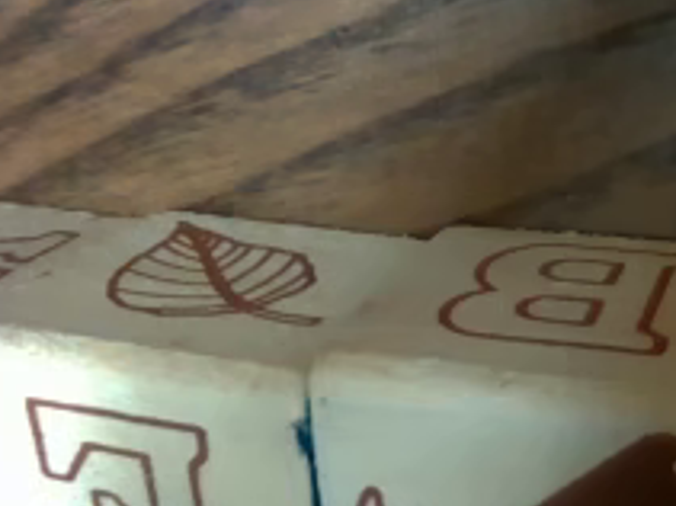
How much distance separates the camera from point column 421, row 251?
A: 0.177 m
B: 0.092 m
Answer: B
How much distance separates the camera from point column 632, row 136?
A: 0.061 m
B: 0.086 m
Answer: B
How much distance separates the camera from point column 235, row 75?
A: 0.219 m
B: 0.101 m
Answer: B
